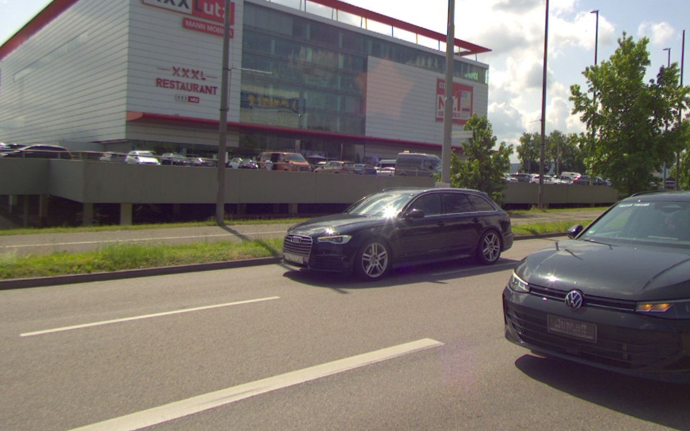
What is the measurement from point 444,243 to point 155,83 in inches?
2724

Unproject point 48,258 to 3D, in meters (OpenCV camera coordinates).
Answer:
(-4.74, 0.65, 9.19)

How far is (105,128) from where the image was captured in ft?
247

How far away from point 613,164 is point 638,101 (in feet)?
12.4

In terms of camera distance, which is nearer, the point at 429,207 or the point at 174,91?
the point at 429,207

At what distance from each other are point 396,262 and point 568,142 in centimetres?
2843

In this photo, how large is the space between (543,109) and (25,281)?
2239 cm

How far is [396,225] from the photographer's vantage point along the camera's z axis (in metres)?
9.15

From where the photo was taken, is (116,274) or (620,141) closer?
(116,274)

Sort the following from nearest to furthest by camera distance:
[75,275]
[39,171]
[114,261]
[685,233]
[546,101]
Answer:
1. [685,233]
2. [75,275]
3. [114,261]
4. [39,171]
5. [546,101]

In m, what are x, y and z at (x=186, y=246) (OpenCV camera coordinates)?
(-3.02, 0.57, 10.82)

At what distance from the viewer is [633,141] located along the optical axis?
32.0 metres

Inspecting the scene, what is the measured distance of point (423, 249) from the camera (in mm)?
9407

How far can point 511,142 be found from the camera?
23.7 metres

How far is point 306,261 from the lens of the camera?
886cm

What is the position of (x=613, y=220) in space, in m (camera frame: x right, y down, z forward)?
(2.81, 0.05, 5.63)

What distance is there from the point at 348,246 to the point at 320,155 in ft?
227

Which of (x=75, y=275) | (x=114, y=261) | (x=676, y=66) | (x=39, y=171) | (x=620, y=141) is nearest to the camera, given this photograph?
(x=75, y=275)

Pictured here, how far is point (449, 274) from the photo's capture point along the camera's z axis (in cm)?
926

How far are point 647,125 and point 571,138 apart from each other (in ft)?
14.1

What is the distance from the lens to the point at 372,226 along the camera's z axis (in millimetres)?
8900

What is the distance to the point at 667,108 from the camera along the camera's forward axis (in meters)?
31.0
